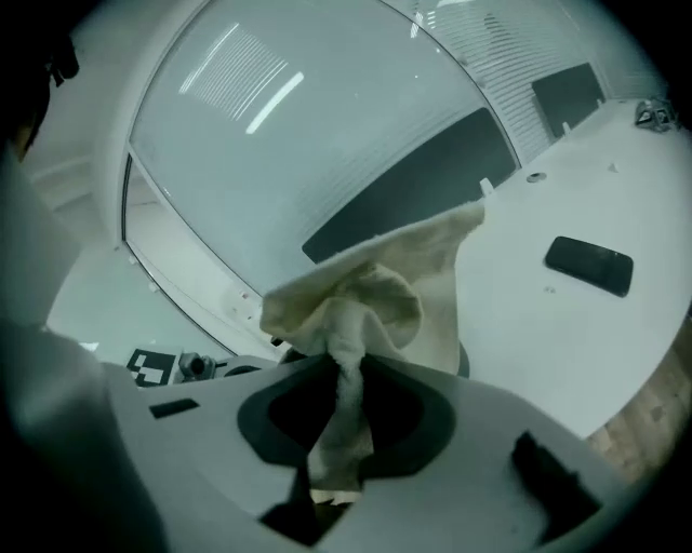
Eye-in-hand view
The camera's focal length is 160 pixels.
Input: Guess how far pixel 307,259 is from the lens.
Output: ~0.653 m
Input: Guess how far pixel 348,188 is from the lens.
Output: ~0.507 m
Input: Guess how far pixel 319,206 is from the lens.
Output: ~0.544 m
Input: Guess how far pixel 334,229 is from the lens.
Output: ~0.544 m
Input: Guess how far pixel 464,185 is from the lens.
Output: ~0.425 m
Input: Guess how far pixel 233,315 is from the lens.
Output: ~1.380 m
